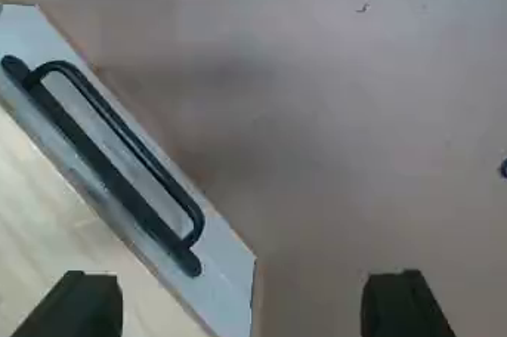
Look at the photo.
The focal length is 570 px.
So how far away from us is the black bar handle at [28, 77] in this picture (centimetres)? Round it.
39
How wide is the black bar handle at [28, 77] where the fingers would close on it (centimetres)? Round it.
4
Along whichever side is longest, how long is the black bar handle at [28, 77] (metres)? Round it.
0.17
